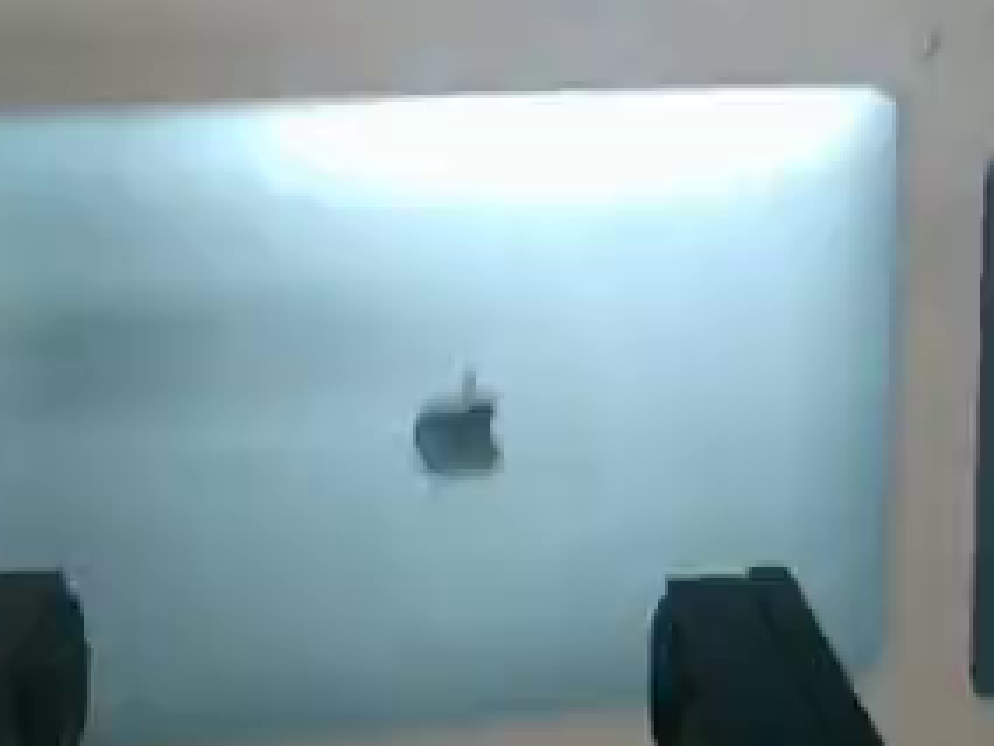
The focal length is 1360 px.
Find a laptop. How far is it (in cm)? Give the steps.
Location: (365, 404)
Opposite edges: (418, 101), (441, 727)
Size in pixels = sqrt((441 - 418)**2 + (727 - 101)**2) = 626 px
Physical size ~ 21.3 cm
Distance from the camera = focal length * physical size / size in pixels = 1360 * 21.3 / 626 = 46.3 cm
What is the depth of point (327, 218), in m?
0.427
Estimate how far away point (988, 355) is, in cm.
47.6
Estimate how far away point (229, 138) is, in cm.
41.9
